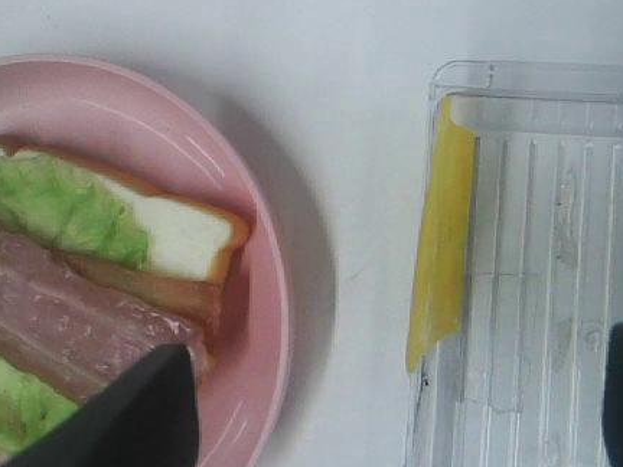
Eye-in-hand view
Does the end effector need a leftward or rightward shift to align with the plate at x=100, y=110?
Left
Compute the depth of the plate in camera coordinates.
30.2 cm
